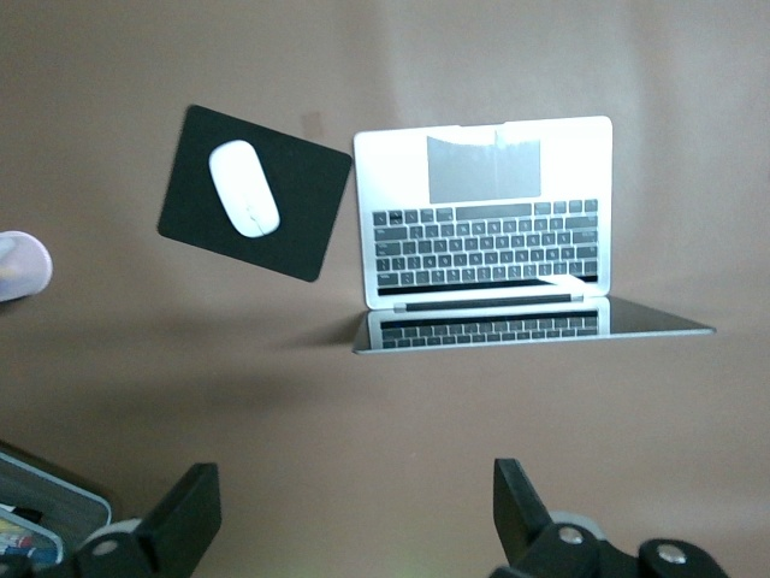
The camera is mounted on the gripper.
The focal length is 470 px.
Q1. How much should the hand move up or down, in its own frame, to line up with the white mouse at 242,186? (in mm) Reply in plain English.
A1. The gripper's vertical error to the white mouse at 242,186, expressed in its own frame, is 154 mm up.

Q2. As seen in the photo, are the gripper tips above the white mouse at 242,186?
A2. No.

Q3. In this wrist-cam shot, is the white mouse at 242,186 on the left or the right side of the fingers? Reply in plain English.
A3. To reach the white mouse at 242,186, the hand has to go left.

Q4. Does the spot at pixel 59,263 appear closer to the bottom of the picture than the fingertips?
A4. No.

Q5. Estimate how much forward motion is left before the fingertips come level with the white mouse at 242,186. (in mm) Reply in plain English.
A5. Ignoring sideways offset, the white mouse at 242,186 is ahead of the fingertips along the tool axis by 391 mm.

